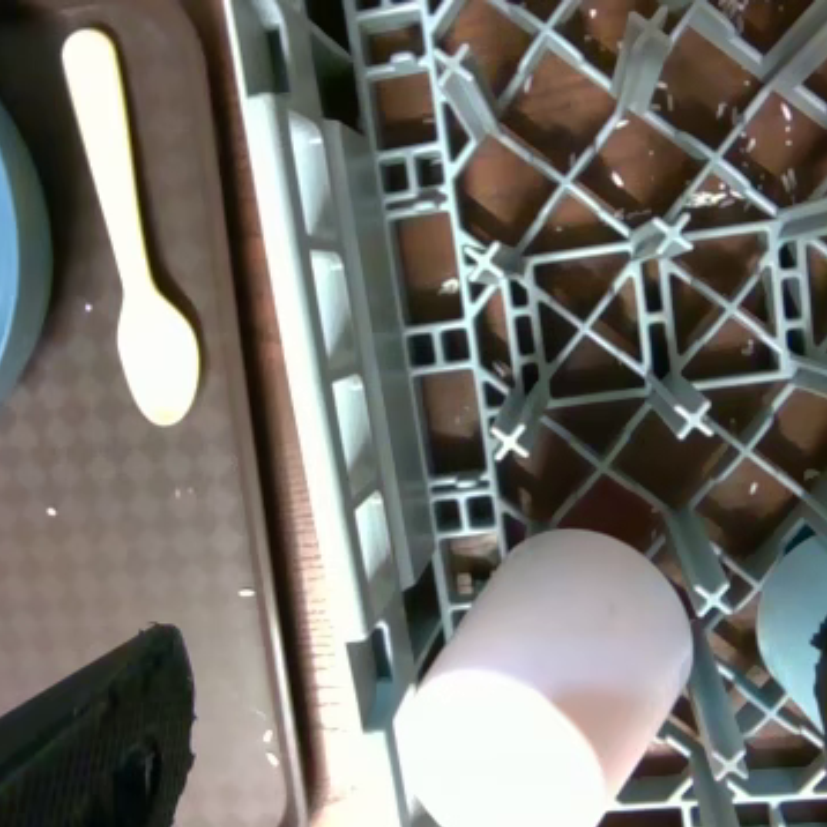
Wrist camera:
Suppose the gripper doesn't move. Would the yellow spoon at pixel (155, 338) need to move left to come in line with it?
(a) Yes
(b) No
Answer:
b
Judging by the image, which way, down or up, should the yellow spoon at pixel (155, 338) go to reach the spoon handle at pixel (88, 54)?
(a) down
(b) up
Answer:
b
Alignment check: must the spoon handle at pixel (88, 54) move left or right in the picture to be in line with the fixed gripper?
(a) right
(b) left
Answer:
a
